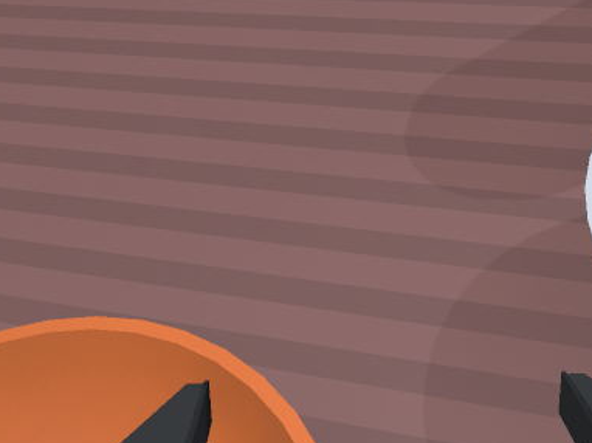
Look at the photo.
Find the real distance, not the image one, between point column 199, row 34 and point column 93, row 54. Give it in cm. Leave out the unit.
3.8
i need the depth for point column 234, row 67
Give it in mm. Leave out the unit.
266
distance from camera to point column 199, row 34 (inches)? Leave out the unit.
11.1
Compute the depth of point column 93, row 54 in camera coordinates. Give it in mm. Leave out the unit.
285
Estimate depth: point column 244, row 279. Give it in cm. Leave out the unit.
20.6
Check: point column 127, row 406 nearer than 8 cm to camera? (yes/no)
No
